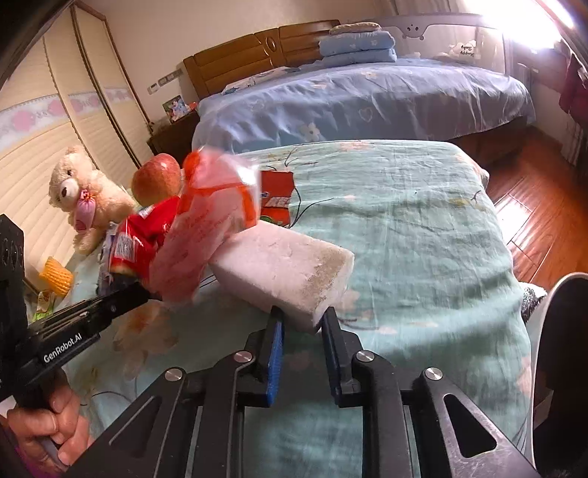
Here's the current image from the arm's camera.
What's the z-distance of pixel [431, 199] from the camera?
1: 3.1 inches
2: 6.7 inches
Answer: 2
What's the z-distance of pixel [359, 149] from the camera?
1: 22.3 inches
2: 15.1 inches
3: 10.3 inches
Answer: 3
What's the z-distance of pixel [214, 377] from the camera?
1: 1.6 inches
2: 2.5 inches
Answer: 2
